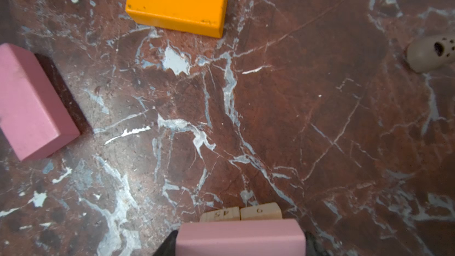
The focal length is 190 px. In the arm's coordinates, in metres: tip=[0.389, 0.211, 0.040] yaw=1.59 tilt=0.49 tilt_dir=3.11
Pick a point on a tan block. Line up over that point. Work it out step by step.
Tan block: at (268, 211)
Where the gripper would land: (235, 223)
Gap right in the picture ≈ 0.020 m
Gap up in the picture ≈ 0.007 m
Picture right, in the arm's axes = (cos(yaw), sin(yaw)) = (cos(1.59), sin(1.59)) = (-0.019, 1.000)
Picture up, in the arm's axes = (-sin(yaw), cos(yaw)) = (-1.000, -0.019)
Move = gap right × picture right + gap up × picture up = 0.020 × (-0.019, 1.000) + 0.007 × (-1.000, -0.019) = (-0.007, 0.020) m
New position = tip + move = (0.389, 0.211) + (-0.007, 0.020) = (0.382, 0.231) m
Length of the move = √((-0.007)² + 0.020²) = 0.021 m
Lined up before moving (within 0.02 m)? 0.021 ≥ 0.02, so no
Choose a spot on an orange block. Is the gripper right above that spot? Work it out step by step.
Orange block: at (178, 0)
Where the gripper would land: (235, 223)
Gap right in the picture ≈ -0.034 m
Gap up in the picture ≈ 0.126 m
Picture right, in the arm's axes = (cos(yaw), sin(yaw)) = (cos(1.59), sin(1.59)) = (-0.019, 1.000)
Picture up, in the arm's axes = (-sin(yaw), cos(yaw)) = (-1.000, -0.019)
Move = gap right × picture right + gap up × picture up = -0.034 × (-0.019, 1.000) + 0.126 × (-1.000, -0.019) = (-0.125, -0.036) m
New position = tip + move = (0.389, 0.211) + (-0.125, -0.036) = (0.264, 0.175) m
Length of the move = √((-0.125)² + (-0.036)²) = 0.130 m
Lined up (within 0.02 m)? 0.130 ≥ 0.02, so no
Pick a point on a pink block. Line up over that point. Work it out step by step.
Pink block: at (21, 98)
Where the gripper would land: (235, 223)
Gap right in the picture ≈ -0.125 m
Gap up in the picture ≈ 0.070 m
Picture right, in the arm's axes = (cos(yaw), sin(yaw)) = (cos(1.59), sin(1.59)) = (-0.019, 1.000)
Picture up, in the arm's axes = (-sin(yaw), cos(yaw)) = (-1.000, -0.019)
Move = gap right × picture right + gap up × picture up = -0.125 × (-0.019, 1.000) + 0.070 × (-1.000, -0.019) = (-0.068, -0.126) m
New position = tip + move = (0.389, 0.211) + (-0.068, -0.126) = (0.321, 0.085) m
Length of the move = √((-0.068)² + (-0.126)²) = 0.143 m
Lined up before moving (within 0.02 m)? 0.143 ≥ 0.02, so no
